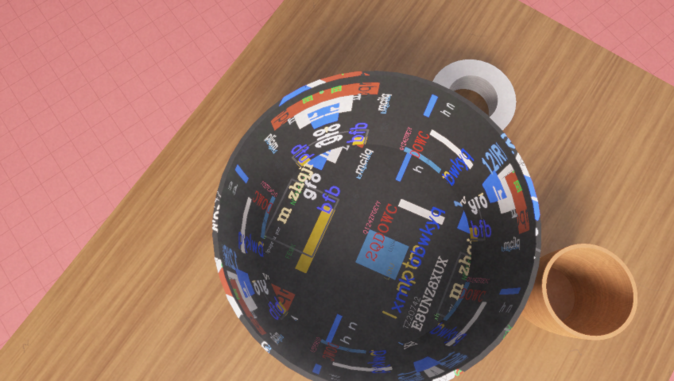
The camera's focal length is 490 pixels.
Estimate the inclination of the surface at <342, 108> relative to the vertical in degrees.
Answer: 7
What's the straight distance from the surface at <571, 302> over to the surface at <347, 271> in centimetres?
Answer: 13.5
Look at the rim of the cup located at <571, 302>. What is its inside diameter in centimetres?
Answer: 4.3
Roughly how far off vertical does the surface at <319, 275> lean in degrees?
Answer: 90
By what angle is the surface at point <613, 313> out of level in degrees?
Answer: 88
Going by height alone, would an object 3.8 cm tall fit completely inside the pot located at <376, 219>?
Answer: Yes.
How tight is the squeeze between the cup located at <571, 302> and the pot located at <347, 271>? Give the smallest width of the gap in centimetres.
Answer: 1.1
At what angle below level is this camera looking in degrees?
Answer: 76
